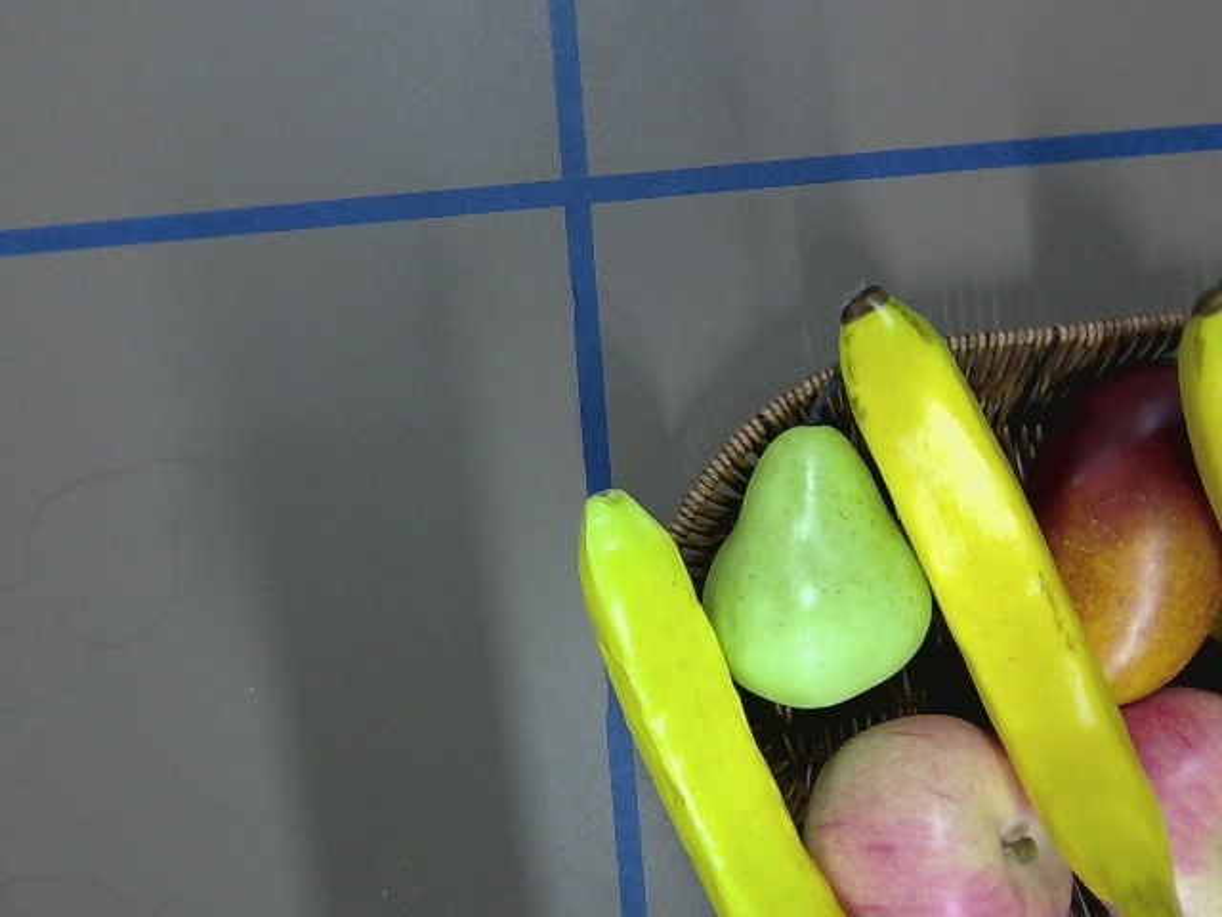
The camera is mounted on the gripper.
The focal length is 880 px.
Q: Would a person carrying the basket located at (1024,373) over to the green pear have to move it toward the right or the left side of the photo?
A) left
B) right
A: A
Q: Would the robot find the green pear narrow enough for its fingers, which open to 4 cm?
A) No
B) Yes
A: A
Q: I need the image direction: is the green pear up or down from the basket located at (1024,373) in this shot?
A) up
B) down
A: B
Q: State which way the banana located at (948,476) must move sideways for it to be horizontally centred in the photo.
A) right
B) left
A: B
